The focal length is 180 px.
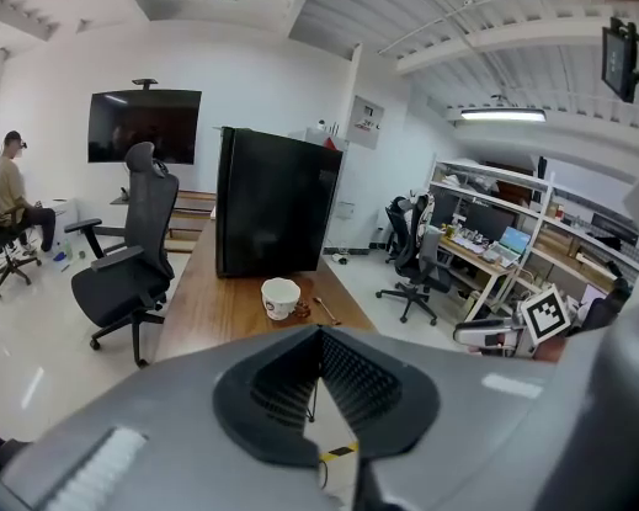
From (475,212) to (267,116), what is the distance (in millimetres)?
2848

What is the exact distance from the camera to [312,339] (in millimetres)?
101

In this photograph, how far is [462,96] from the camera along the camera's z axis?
1885 mm

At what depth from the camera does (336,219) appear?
2.423 meters

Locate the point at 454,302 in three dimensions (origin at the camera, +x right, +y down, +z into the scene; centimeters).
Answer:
(177.1, 64.7, 214.2)

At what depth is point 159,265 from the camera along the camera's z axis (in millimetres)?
825

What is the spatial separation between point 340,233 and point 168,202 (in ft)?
6.852

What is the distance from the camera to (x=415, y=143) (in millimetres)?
2504

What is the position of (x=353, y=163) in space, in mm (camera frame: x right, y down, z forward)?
(444, -1158, 2148)

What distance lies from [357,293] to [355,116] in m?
2.076

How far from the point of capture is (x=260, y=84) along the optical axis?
58.26 inches

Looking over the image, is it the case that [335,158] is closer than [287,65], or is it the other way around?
[335,158]

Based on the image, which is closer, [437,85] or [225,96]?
[225,96]

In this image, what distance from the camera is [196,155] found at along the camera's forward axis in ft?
5.281

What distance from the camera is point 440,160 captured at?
2792 mm

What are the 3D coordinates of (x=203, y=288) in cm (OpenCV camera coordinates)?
(-36.5, 11.2, 53.1)

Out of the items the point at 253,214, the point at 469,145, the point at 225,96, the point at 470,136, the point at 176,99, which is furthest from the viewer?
the point at 469,145

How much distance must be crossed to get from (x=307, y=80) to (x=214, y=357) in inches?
102.25

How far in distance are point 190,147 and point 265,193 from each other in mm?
1527

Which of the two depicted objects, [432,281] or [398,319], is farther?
[398,319]

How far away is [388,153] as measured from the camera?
7.471 feet

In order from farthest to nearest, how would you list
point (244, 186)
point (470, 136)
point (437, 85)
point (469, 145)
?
point (469, 145)
point (470, 136)
point (437, 85)
point (244, 186)

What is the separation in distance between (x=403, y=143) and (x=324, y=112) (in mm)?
1343
